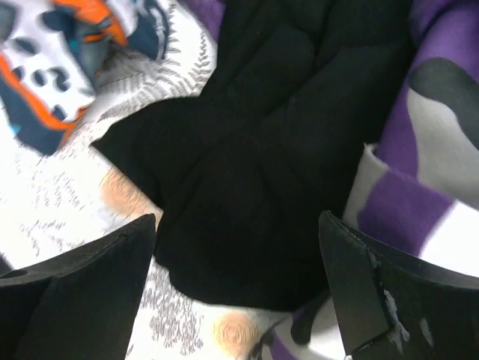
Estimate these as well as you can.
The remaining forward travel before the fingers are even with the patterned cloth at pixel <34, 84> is 0.082 m.
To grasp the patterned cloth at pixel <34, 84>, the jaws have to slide left.
